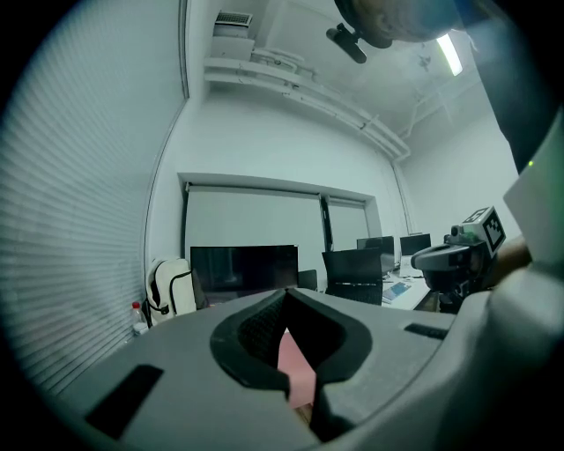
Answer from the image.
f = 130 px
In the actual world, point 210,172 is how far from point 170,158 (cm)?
About 30.7 centimeters.
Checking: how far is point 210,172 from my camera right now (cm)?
About 92.4 centimeters.
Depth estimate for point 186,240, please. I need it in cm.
About 90.8 centimeters.
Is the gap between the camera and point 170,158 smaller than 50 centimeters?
No.
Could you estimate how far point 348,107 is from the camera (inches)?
About 49.3 inches.
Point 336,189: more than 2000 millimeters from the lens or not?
No.
